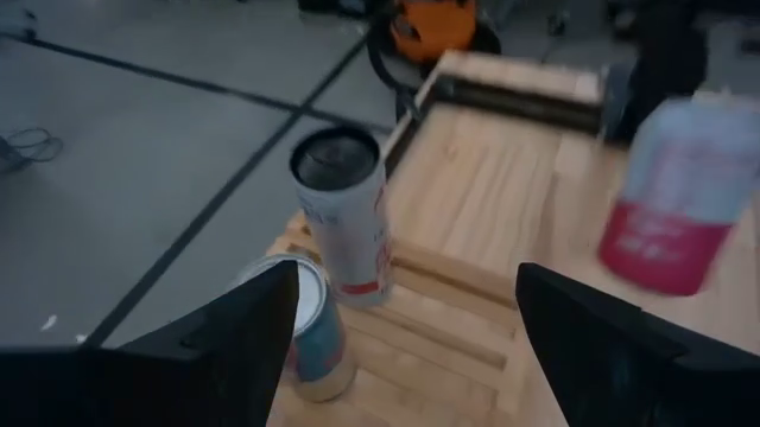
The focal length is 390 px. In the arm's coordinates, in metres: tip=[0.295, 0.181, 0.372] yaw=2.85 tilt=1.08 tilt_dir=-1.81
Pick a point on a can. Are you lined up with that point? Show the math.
Can: at (336, 161)
Spot straight below the gripper: below the image
Offset right in the image ≈ -0.041 m
Offset up in the image ≈ 0.110 m
Image right, in the arm's axes = (cos(yaw), sin(yaw)) = (cos(2.85), sin(2.85)) = (-0.958, 0.287)
Image up, in the arm's axes = (-sin(yaw), cos(yaw)) = (-0.287, -0.958)
Move = offset right · image right + offset up · image up = -0.041 · (-0.958, 0.287) + 0.110 · (-0.287, -0.958) = (0.008, -0.117) m
Target = tip + move = (0.295, 0.181) + (0.008, -0.117) = (0.303, 0.064) m
Length of the move = √(0.008² + (-0.117)²) = 0.117 m
Lined up (within 0.02 m)? 0.117 ≥ 0.02, so no
